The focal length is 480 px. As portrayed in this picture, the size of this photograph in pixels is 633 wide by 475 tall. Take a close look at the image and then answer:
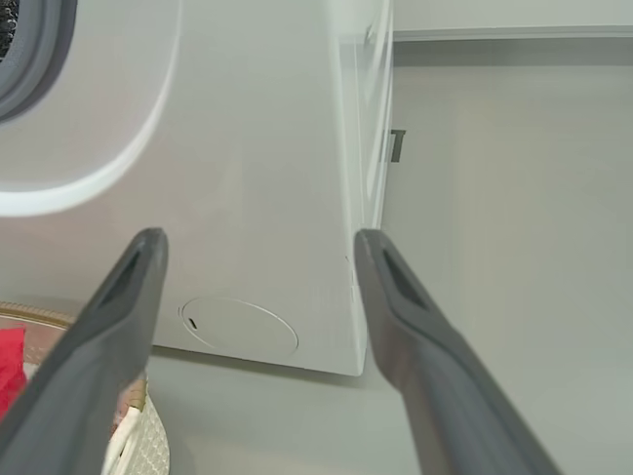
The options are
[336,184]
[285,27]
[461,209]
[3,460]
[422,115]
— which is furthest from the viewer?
[422,115]

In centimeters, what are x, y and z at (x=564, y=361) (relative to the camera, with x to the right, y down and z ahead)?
(24.0, 12.1, 50.3)

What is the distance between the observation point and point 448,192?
0.694 m

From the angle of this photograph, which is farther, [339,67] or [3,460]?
[339,67]

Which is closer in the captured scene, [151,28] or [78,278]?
[151,28]

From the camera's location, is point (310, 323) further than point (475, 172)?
No

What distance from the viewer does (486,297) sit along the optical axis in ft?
1.851

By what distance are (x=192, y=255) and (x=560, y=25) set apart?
0.759 metres

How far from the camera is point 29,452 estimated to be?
0.057 metres

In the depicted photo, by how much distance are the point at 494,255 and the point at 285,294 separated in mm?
322

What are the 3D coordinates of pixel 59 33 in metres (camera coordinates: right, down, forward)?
(-0.156, -0.126, 0.271)

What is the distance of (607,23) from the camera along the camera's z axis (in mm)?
813

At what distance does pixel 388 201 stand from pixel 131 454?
0.480 m

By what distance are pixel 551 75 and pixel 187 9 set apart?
817 millimetres

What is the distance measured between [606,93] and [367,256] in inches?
34.75

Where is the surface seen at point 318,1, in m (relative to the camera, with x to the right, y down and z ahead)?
(0.001, -0.110, 0.225)

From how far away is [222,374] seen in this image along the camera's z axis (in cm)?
51.3

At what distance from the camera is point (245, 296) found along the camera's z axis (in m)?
0.404

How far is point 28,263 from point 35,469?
17.14 inches

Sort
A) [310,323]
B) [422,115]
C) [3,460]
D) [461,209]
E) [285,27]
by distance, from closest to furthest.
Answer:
[3,460]
[285,27]
[310,323]
[461,209]
[422,115]

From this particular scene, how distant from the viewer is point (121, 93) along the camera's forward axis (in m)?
0.294

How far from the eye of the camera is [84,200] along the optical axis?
342mm

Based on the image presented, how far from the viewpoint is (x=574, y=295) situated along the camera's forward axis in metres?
0.560
